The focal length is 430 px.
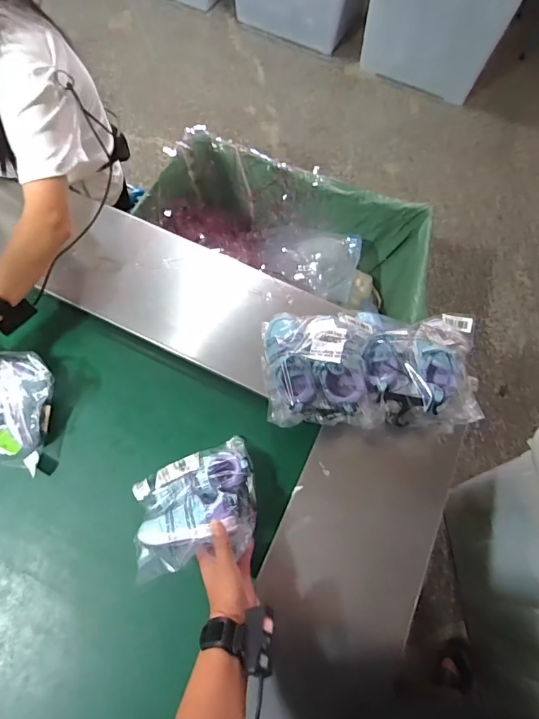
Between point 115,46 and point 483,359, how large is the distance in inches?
93.18

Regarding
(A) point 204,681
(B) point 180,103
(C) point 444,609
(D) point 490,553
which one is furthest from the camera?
(B) point 180,103

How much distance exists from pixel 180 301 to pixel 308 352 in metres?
0.360

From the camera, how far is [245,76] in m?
2.211

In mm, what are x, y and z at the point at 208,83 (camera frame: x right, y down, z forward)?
(-309, -1393, 2171)

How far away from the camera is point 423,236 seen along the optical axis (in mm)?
1096

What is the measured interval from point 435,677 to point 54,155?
167.6cm

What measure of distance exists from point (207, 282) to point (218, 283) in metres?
0.025

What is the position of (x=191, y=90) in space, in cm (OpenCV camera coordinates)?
(-39.0, -134.1, 213.9)

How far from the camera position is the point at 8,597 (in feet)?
2.225

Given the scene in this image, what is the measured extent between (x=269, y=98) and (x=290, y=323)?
1.912 metres

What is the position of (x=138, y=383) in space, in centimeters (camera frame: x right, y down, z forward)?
(-24.5, 4.6, 80.7)

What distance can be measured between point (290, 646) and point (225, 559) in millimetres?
211

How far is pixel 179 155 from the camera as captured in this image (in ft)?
3.746

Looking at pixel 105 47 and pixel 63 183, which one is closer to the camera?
pixel 63 183

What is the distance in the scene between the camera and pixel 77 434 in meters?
0.779

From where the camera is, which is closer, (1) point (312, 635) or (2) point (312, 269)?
(1) point (312, 635)

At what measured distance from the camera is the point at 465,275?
1853mm

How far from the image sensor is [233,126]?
83.08 inches

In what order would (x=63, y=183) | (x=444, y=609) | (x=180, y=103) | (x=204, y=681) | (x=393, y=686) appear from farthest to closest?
(x=180, y=103) > (x=444, y=609) > (x=63, y=183) > (x=393, y=686) > (x=204, y=681)

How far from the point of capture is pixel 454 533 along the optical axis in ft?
4.276

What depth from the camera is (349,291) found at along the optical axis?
4.030 ft

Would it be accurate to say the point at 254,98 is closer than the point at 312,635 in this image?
No
